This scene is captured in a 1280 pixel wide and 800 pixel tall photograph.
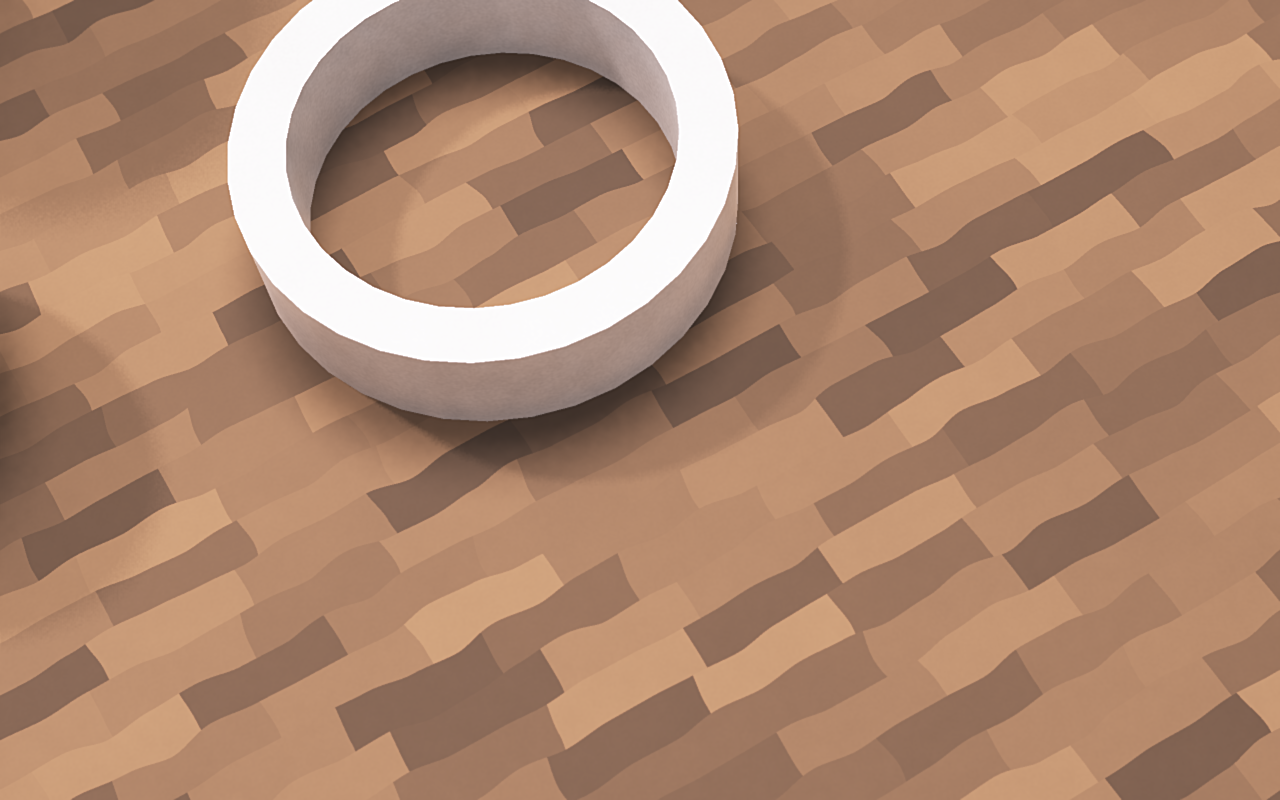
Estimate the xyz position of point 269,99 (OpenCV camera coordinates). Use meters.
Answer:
(-0.072, -0.059, 0.375)

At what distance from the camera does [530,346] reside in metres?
0.347

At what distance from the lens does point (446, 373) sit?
35.1 centimetres

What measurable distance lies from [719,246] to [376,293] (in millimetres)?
66

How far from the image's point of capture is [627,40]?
15.12 inches

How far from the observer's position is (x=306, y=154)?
0.386 meters

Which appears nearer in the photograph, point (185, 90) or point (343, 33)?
point (343, 33)

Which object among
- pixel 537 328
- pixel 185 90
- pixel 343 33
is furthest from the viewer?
pixel 185 90

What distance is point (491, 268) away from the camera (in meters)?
0.383

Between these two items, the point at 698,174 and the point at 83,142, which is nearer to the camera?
the point at 698,174

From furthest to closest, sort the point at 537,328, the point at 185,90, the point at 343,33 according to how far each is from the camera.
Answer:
the point at 185,90
the point at 343,33
the point at 537,328

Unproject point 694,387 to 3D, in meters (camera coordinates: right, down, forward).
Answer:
(0.010, -0.002, 0.369)

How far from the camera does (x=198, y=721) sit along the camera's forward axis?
1.127ft

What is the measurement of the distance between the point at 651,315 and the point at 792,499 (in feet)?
0.141

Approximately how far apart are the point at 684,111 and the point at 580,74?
43mm

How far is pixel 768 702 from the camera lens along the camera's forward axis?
0.340m

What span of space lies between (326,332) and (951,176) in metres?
0.129

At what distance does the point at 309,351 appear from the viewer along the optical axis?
0.374m

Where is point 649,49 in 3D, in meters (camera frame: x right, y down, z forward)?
(0.002, -0.069, 0.377)

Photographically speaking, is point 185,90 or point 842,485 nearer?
point 842,485

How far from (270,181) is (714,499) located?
0.104m

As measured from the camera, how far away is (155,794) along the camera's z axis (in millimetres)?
338

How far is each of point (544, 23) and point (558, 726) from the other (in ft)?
0.481
